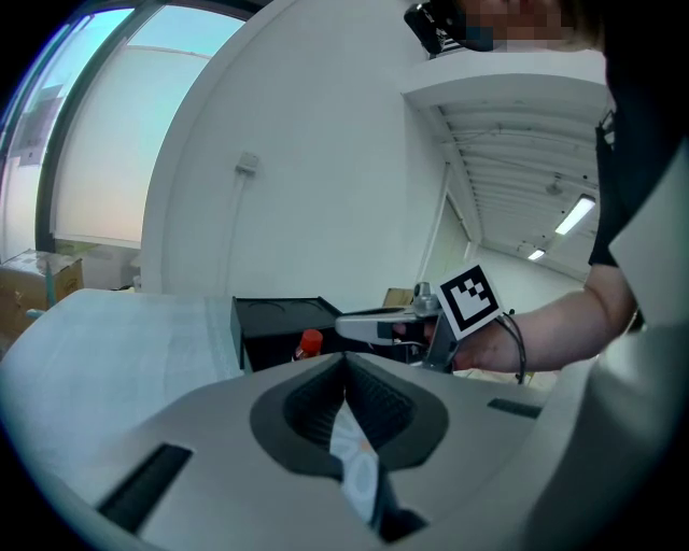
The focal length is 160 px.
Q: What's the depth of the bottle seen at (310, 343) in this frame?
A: 22.7 centimeters
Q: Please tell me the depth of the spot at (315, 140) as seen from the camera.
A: 67.6 centimeters
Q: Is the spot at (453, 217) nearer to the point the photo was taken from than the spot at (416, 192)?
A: no
